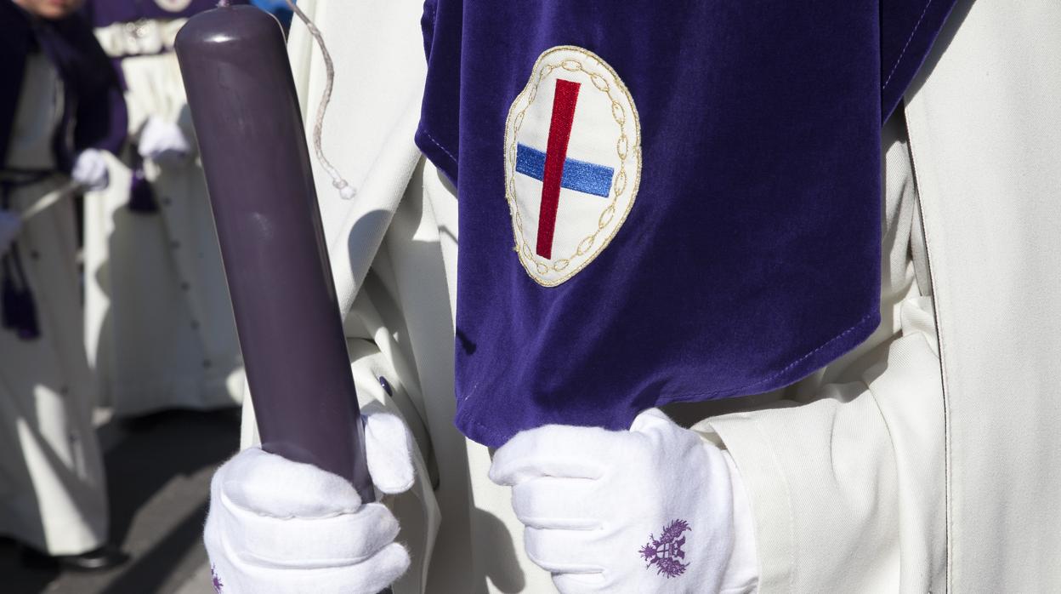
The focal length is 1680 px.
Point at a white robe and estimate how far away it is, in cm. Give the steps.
Position in the image: (158, 271)
Opposite edges: (165, 29), (165, 408)
Apparent size = 408 − 29 = 379 px
Actual size ≈ 90.9 cm
Depth = focal length × actual size ÷ apparent size = 1680 × 90.9 ÷ 379 = 402.9 cm
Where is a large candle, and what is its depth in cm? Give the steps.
Position in the image: (274, 240)
Opposite edges: (218, 11), (367, 499)
Apparent size = √((367 − 218)² + (499 − 11)²) = 510 px
Actual size ≈ 31.2 cm
Depth = focal length × actual size ÷ apparent size = 1680 × 31.2 ÷ 510 = 102.8 cm
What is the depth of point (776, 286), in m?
1.172
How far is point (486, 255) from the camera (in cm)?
124.1
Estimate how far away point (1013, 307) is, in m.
1.180
